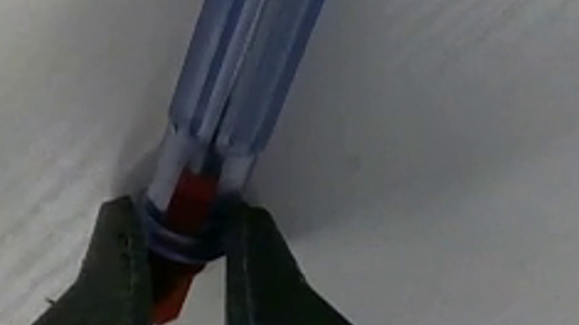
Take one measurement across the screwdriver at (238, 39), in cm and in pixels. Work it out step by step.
Physical size ≈ 1.4 cm
Edges: (196, 25), (299, 61)
Size in the image = √((299 − 196)² + (61 − 25)²) = 109 px
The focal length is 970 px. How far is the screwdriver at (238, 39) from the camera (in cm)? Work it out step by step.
Distance = focal length × physical size ÷ size in the image = 970 × 1.4 ÷ 109 = 12.5 cm
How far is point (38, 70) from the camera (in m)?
0.14
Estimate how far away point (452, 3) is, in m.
0.13
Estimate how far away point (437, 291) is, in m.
0.15
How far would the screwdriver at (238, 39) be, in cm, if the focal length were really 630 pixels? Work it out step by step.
Distance = focal length × physical size ÷ size in the image = 630 × 1.4 ÷ 109 = 8.1 cm
